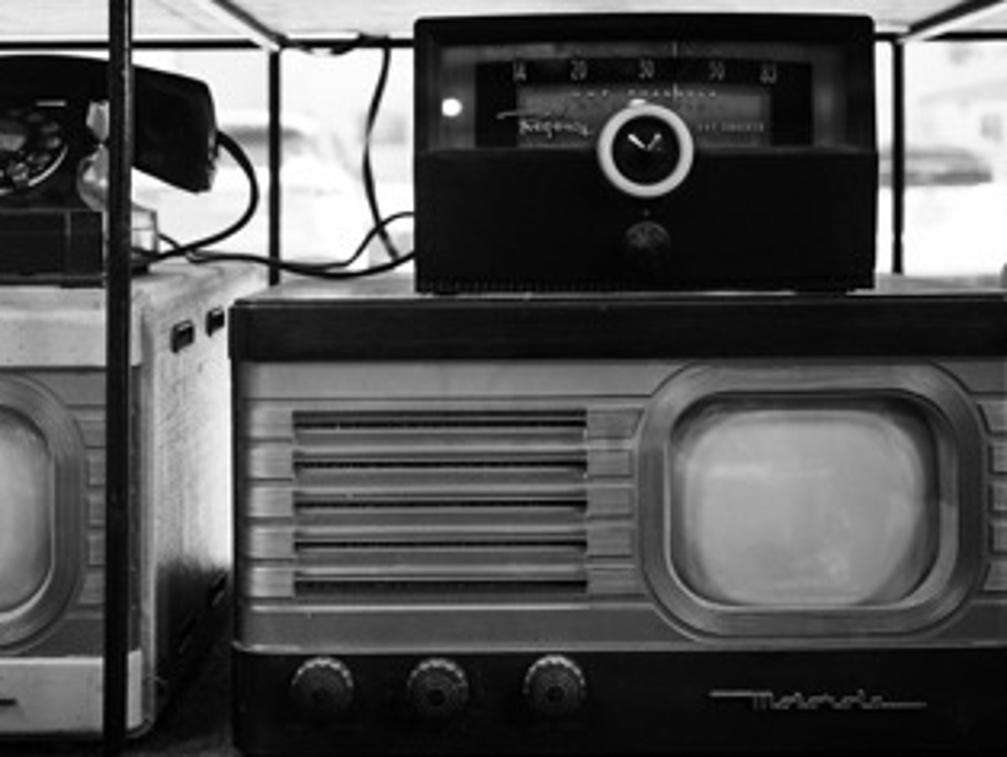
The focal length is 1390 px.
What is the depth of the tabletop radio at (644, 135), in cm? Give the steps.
Edges: (413, 153), (878, 153)
Actual span ≈ 32.5 cm
Span in the image = 878 - 413 = 465 px
Distance from the camera = focal length * actual span / span in the image = 1390 * 32.5 / 465 = 97.2 cm
